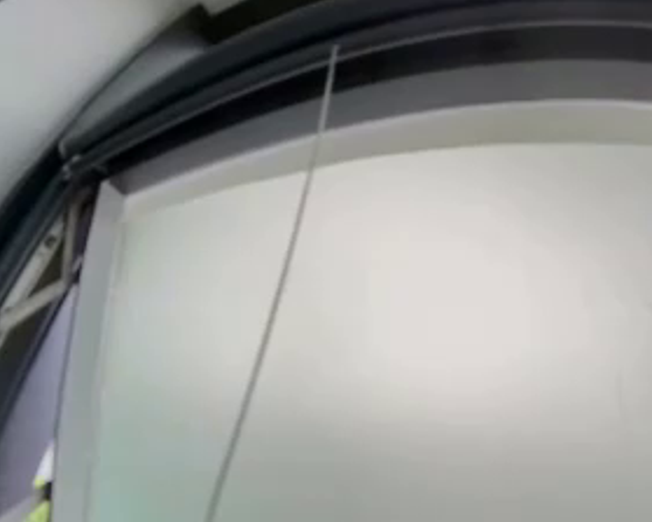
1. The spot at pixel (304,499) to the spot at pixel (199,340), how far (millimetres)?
It's about 206 millimetres.
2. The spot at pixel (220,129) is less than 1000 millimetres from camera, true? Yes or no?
yes
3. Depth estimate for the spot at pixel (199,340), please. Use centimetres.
Close to 37.3 centimetres.
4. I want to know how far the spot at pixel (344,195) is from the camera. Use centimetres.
38.1 centimetres, roughly.
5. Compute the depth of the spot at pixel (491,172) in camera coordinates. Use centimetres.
It's about 34.7 centimetres away.
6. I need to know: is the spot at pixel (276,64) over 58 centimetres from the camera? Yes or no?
no
